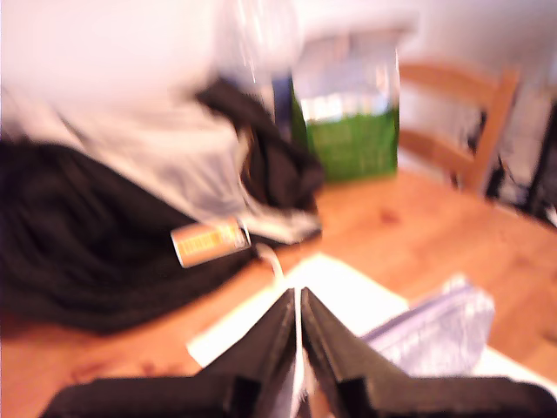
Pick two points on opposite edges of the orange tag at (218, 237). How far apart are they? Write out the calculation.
Physical size ~ 10.0 cm
Opposite edges: (175, 250), (246, 229)
Size in the image = sqrt((246 - 175)**2 + (250 - 229)**2) = 74 px
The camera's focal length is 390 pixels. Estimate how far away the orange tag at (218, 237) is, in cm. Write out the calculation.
Depth = focal length * physical size / size in the image = 390 * 10.0 / 74 = 52.7 cm
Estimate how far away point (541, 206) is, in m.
1.173
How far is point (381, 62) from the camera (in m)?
0.633
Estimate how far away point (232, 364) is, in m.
0.084
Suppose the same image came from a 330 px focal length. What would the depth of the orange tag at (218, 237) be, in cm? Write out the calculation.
Depth = focal length * physical size / size in the image = 330 * 10.0 / 74 = 44.6 cm
